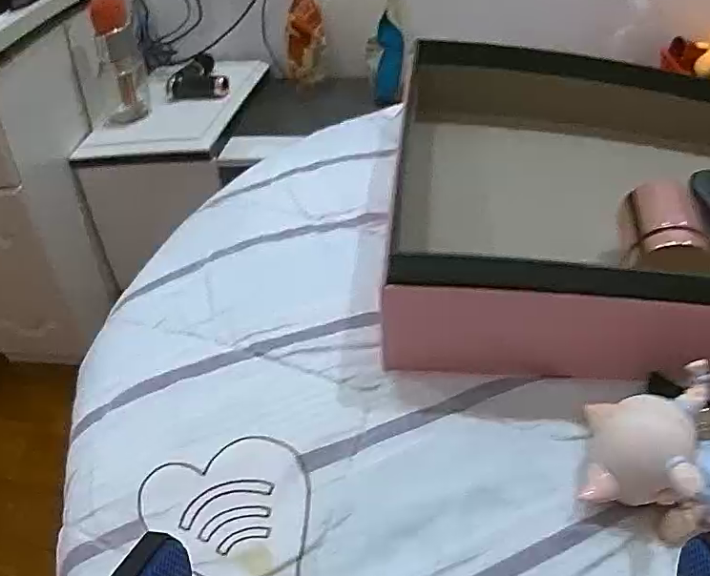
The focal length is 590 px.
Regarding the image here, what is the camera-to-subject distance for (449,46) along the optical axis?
373mm

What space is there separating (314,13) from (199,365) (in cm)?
101.9

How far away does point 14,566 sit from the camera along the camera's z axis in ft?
2.82

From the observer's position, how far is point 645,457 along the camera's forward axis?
0.17 metres

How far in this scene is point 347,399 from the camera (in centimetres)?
22.8

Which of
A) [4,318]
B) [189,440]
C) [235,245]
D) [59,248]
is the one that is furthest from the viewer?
[4,318]

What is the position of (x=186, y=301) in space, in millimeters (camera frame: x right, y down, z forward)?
(-80, 5, 273)

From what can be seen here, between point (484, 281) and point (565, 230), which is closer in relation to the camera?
point (484, 281)

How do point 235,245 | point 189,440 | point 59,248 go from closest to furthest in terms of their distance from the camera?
1. point 189,440
2. point 235,245
3. point 59,248

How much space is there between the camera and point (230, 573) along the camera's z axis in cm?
17.6

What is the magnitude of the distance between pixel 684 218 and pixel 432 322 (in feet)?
0.43

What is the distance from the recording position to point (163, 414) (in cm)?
22.5

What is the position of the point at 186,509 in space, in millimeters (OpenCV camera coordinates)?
(-62, 77, 193)

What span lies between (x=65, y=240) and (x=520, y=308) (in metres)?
1.03

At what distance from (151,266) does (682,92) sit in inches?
14.44

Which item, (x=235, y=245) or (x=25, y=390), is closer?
(x=235, y=245)

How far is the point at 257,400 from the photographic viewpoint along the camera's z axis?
229 mm

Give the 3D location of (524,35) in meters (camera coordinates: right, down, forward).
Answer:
(0.330, -0.531, 1.104)

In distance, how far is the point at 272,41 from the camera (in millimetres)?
1200

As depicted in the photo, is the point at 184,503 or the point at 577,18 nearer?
the point at 184,503

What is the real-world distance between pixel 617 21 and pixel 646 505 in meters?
1.04

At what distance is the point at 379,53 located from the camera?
1.05m

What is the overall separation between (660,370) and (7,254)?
109.7 cm
